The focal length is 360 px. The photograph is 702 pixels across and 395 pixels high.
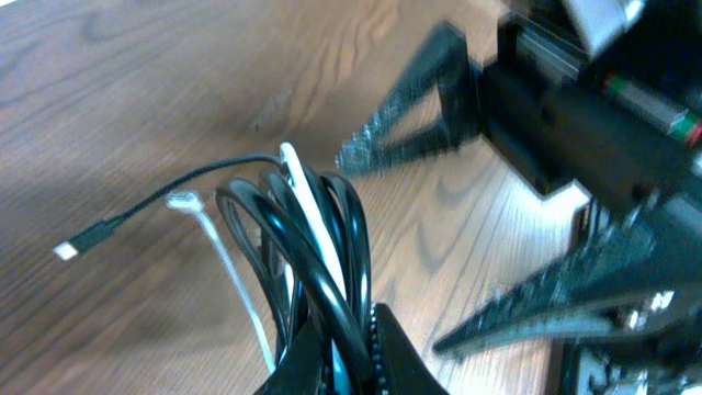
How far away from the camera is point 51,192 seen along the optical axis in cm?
31.6

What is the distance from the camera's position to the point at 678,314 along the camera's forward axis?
100 millimetres

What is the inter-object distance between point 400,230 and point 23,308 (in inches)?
13.37

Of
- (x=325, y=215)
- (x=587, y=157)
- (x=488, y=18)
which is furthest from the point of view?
(x=488, y=18)

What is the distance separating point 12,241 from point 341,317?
1.148 ft

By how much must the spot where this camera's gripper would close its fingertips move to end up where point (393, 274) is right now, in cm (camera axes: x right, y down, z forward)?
(4.3, 4.8, 28.3)

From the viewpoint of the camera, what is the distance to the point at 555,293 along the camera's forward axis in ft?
0.322

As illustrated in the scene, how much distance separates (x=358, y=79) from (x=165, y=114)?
0.257 m

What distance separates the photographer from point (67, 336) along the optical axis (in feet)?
0.886

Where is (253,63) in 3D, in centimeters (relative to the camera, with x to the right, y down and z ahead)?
(-13.1, -17.6, 46.5)

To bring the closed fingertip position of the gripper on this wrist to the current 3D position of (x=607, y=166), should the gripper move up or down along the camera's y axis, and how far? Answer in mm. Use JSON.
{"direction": "up", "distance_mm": 44}

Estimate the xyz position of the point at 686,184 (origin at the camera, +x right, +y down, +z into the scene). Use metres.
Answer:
(0.087, -0.003, 0.092)

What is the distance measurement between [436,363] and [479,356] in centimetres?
5.1

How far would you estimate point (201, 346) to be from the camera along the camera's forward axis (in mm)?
294

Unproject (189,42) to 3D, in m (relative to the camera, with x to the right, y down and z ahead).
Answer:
(-0.209, -0.198, 0.449)

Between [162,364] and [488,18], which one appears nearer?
[162,364]

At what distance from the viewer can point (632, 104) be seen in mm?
110

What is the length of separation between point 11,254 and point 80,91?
18.0 centimetres

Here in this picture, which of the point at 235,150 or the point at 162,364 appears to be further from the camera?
the point at 235,150

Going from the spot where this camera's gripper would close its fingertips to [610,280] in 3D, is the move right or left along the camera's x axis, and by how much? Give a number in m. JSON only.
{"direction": "right", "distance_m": 0.068}

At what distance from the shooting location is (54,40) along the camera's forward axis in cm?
39.2

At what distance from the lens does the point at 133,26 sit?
1.423ft

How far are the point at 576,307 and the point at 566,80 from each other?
0.082 m

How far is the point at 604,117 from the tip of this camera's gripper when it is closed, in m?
0.102

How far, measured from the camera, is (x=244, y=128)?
411 mm

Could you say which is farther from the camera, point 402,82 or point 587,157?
point 402,82

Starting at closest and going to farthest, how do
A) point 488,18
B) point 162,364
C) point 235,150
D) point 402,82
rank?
point 402,82
point 162,364
point 235,150
point 488,18
